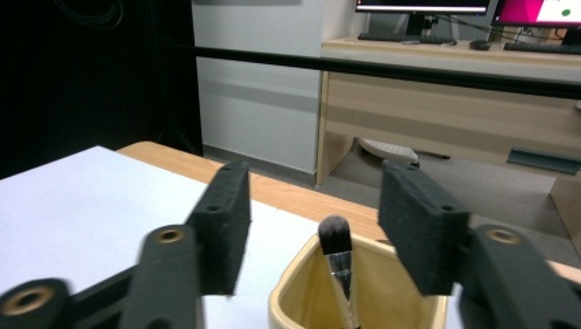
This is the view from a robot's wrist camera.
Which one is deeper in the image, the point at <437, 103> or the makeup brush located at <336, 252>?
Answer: The point at <437, 103>
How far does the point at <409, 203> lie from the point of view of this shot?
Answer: 0.082 metres
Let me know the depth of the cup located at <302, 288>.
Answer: 0.185 metres
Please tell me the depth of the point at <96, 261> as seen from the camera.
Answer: 0.313 metres
